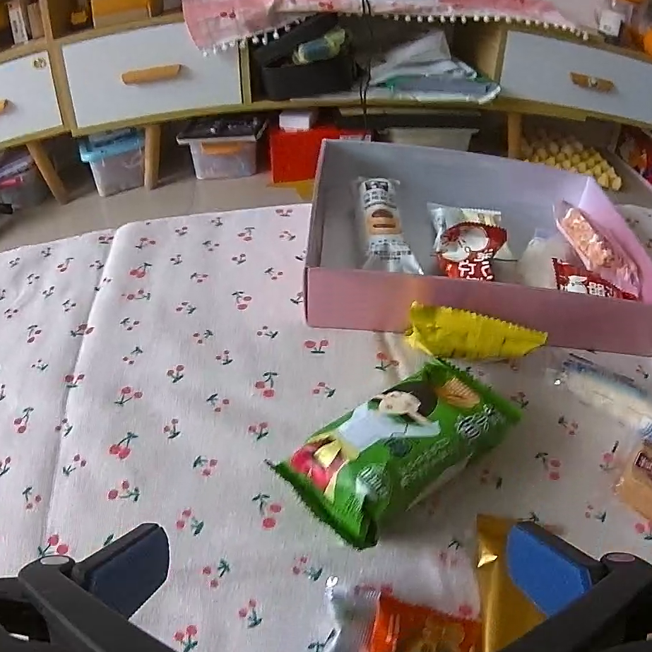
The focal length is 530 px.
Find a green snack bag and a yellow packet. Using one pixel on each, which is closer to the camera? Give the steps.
Green snack bag: pixel (399, 451), depth ≈ 21.4 cm
Yellow packet: pixel (473, 335), depth ≈ 24.1 cm
Depths: 21.4 < 24.1
Answer: green snack bag
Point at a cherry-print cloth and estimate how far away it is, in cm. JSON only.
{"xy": [74, 321], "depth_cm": 32.7}
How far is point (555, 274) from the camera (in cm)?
32.9
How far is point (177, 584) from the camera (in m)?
0.219
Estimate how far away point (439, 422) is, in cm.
22.7
